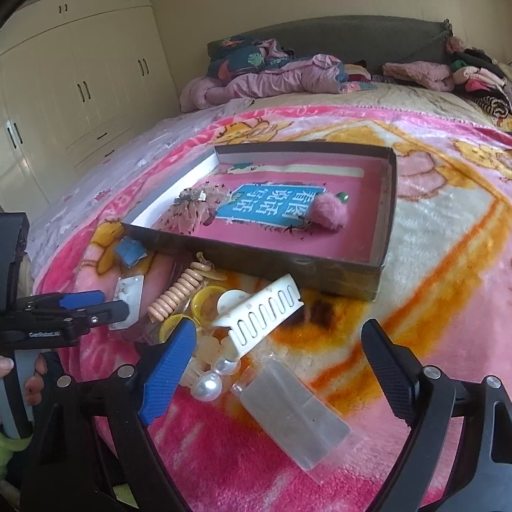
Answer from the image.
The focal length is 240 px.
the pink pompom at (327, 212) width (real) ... 0.04 m
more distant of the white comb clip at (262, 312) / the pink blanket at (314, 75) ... the pink blanket
